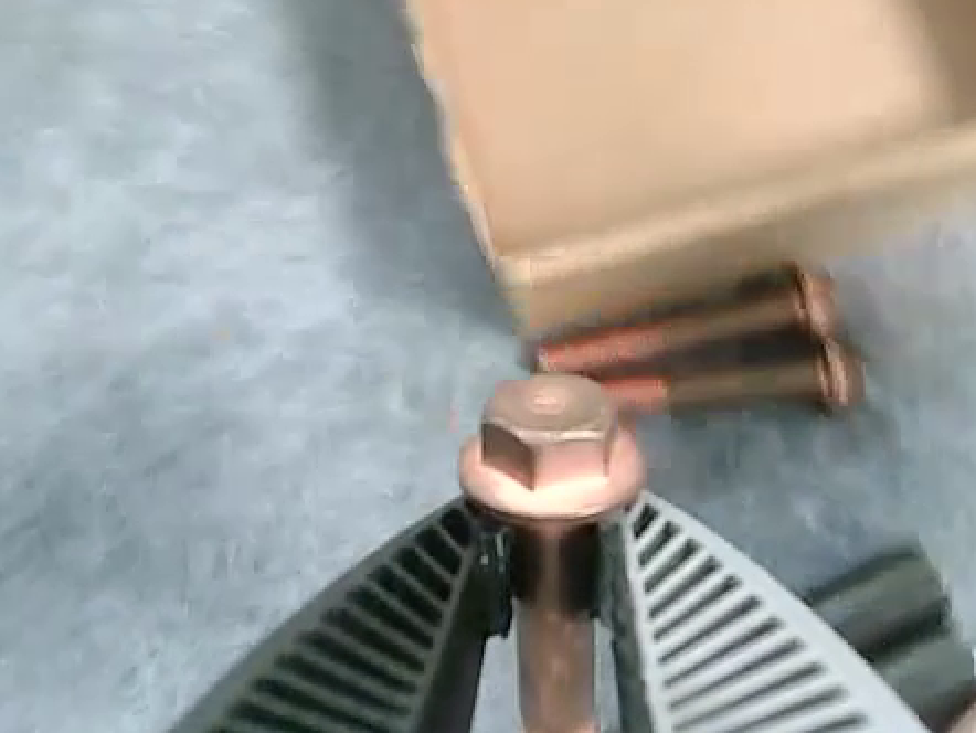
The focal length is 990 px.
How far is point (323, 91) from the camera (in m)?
0.268
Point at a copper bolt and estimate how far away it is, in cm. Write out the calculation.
Location: (802, 305)
Edge pixels: (545, 344), (832, 297)
Apparent size = sqrt((832 - 545)**2 + (344 - 297)**2) = 291 px
Real size ~ 7.1 cm
Distance = focal length * real size / apparent size = 990 * 7.1 / 291 = 24.2 cm
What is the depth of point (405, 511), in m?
0.245
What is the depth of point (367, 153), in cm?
26.4
